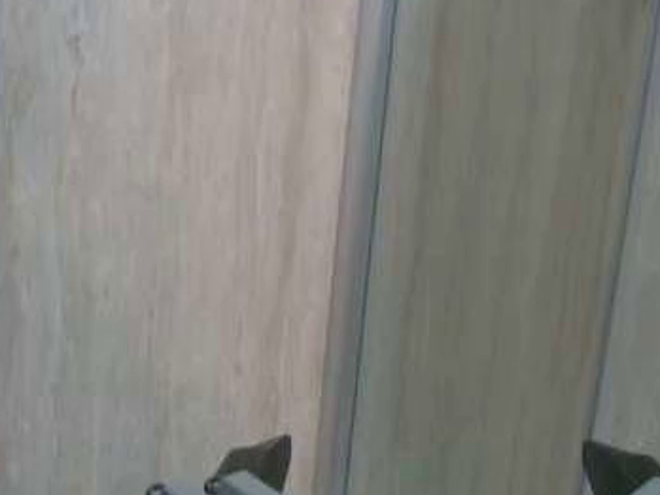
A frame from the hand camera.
Query: How far is it from point (231,153) over to point (31,446), in inches? Number only.
Result: 13.3
Query: What distance is there between point (163,180) and point (555,40), in inches? Number only.
Result: 18.6
Query: Tell me how far into the scene point (231,153) sits, measured from the camera. Report lengths in inches. Number only.
Result: 32.0
Query: How far is point (31,446) from me, looking through this camera, in inches? Number only.
Result: 28.6
Query: Judge whether point (432,409) lies more than 80 in away from the camera. True or false?
Result: false
Query: Does point (163,180) sit beyond the 20 in mark from the camera? True or false?
Result: true
Query: What distance separates point (184,4) from the camera, in inches? Number only.
Result: 29.3
